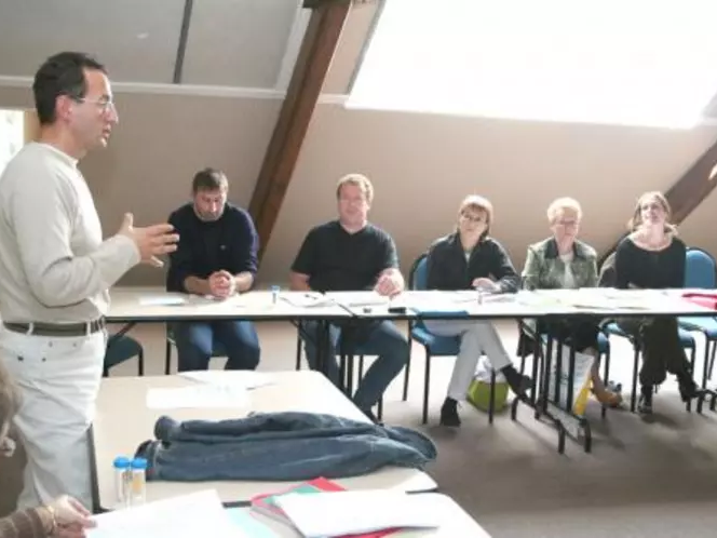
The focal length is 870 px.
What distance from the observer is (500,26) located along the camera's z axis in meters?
5.14

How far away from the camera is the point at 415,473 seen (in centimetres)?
180

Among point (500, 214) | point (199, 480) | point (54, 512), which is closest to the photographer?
point (54, 512)

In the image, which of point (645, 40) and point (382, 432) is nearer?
point (382, 432)

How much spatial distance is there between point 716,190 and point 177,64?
13.1 ft

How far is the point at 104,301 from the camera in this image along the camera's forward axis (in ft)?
7.42

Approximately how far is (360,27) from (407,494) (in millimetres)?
3545

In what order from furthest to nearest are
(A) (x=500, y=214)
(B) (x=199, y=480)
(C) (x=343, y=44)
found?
1. (A) (x=500, y=214)
2. (C) (x=343, y=44)
3. (B) (x=199, y=480)

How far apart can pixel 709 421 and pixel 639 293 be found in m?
0.73

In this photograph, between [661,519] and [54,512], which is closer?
[54,512]

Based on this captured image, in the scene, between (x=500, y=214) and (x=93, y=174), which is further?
(x=500, y=214)

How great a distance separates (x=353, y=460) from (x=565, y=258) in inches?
117

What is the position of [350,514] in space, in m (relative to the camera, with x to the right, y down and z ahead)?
(-0.01, 0.43, 1.53)

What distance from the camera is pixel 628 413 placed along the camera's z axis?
14.5 ft

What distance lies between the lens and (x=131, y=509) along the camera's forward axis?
5.10 ft

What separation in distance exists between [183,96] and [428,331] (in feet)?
6.69

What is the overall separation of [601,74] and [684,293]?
1.86 metres

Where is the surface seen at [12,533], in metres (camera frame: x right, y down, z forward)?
(-0.55, 0.42, 1.38)

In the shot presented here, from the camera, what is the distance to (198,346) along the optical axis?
3.68 metres

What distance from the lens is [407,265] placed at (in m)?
6.43

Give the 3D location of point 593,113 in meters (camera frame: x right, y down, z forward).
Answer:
(1.53, -1.01, 5.69)

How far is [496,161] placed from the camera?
5.77 meters

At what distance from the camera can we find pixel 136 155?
17.0 feet
